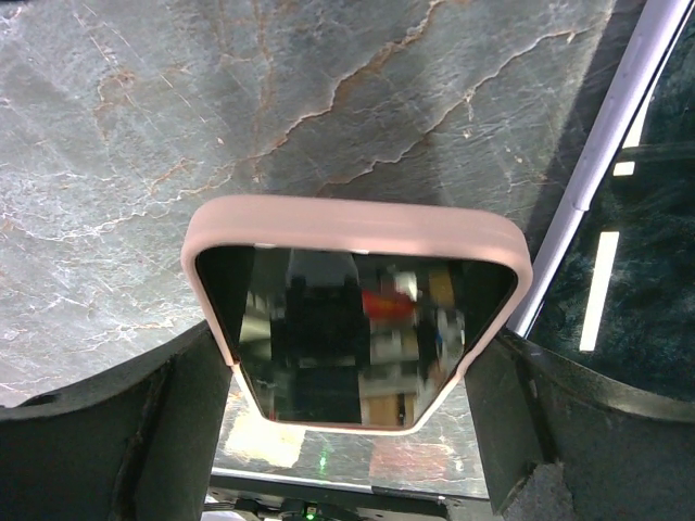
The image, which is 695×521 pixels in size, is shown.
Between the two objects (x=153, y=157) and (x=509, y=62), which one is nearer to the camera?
(x=509, y=62)

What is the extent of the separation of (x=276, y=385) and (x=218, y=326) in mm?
43

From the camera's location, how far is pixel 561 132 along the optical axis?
9.9 cm

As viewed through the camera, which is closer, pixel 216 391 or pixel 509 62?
pixel 509 62

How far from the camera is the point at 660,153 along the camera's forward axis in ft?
0.29

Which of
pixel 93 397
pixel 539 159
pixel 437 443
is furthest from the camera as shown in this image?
pixel 437 443

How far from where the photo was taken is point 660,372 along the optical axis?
0.14 metres

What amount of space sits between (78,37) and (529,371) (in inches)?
5.18

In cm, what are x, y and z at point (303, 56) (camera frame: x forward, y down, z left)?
(9.8, -4.7, 1.2)

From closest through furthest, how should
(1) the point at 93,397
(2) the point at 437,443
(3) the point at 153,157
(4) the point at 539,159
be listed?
1. (1) the point at 93,397
2. (4) the point at 539,159
3. (3) the point at 153,157
4. (2) the point at 437,443

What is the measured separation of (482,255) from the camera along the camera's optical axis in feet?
0.25

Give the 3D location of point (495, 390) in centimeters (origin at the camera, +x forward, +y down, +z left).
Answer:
(10.9, 3.3, -3.7)

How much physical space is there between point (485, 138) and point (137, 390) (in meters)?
0.10

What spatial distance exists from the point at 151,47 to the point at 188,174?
37mm

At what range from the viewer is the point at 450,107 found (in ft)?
0.33

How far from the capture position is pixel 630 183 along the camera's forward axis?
9.3 centimetres

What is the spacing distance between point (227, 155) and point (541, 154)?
0.08m

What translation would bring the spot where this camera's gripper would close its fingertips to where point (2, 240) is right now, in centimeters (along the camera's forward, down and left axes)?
(2.1, -2.8, 14.0)

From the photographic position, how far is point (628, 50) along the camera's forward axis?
84 millimetres

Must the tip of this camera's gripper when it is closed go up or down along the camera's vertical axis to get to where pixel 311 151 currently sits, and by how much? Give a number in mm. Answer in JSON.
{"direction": "up", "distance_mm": 49}

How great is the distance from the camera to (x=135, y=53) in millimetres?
104

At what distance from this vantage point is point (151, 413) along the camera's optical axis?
8.5 cm

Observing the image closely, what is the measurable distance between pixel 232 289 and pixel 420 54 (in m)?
0.07

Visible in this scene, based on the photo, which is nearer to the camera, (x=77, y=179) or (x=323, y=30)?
(x=323, y=30)

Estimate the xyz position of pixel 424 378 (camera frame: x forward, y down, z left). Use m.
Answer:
(0.133, 0.036, -0.022)

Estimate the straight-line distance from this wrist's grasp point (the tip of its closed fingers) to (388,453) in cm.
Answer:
14.3

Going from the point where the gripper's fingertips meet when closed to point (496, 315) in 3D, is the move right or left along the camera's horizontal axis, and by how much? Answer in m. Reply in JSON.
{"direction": "right", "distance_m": 0.035}
